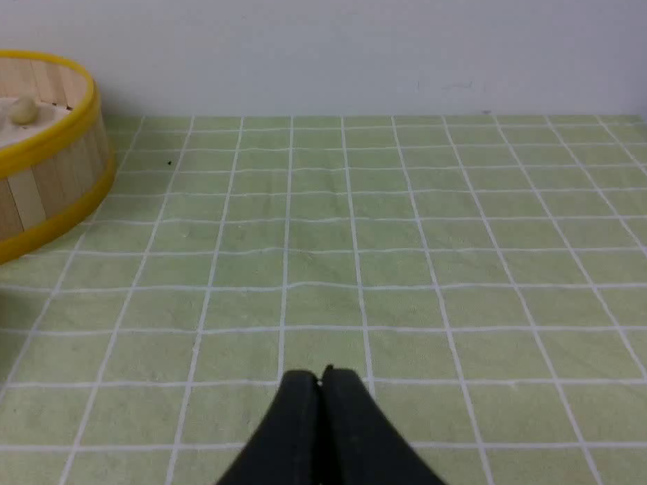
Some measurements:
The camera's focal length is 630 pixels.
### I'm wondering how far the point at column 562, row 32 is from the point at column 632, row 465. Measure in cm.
Roughly 40.4 cm in a straight line.

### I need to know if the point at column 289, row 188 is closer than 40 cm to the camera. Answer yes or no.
no

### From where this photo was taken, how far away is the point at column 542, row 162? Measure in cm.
The camera is 52.4 cm from the point at column 542, row 162.

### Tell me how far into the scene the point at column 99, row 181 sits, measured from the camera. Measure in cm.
It's 46.9 cm away.

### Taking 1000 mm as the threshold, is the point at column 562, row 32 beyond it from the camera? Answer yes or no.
no

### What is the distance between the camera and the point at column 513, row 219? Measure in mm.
The point at column 513, row 219 sits about 451 mm away.

